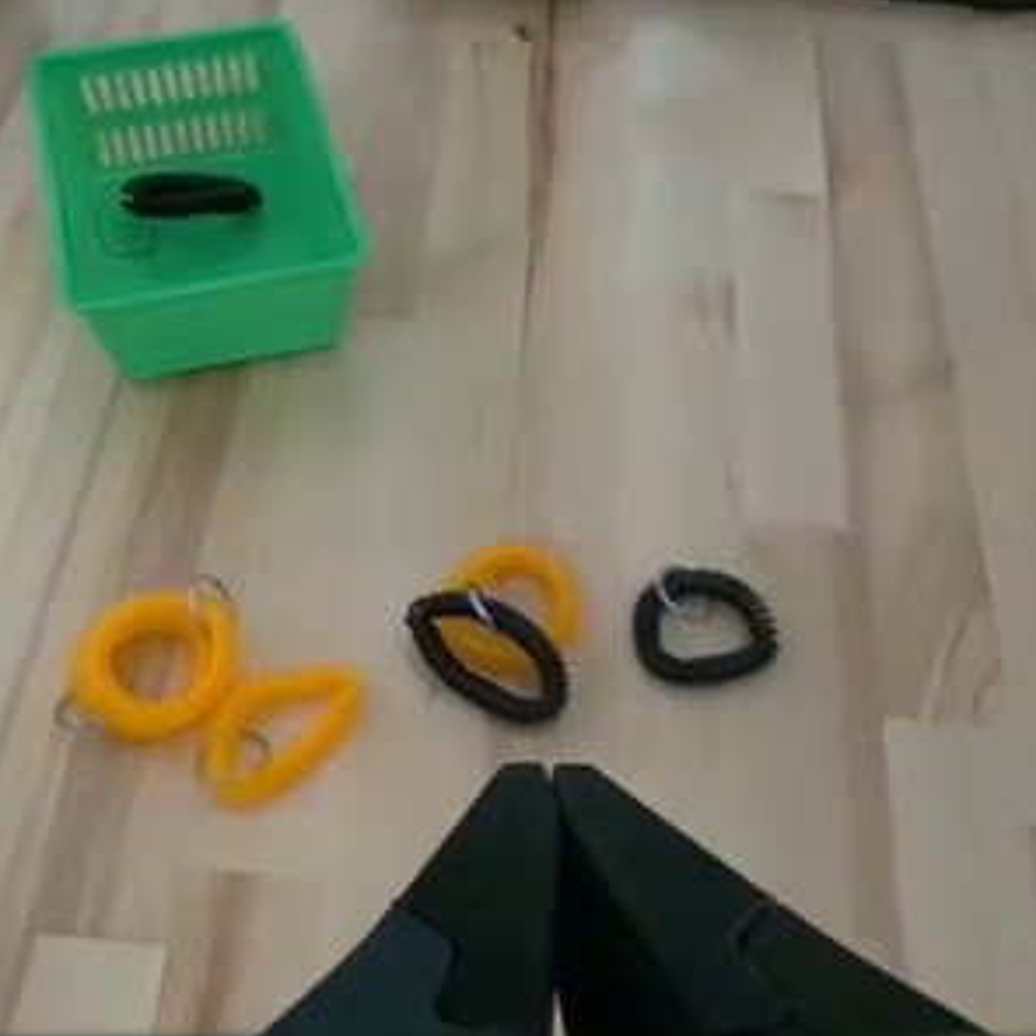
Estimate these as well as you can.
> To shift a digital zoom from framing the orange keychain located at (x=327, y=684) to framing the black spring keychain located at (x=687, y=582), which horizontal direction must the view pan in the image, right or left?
right
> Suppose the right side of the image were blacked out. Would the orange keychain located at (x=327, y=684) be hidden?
no
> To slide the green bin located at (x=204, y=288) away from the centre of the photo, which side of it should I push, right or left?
right
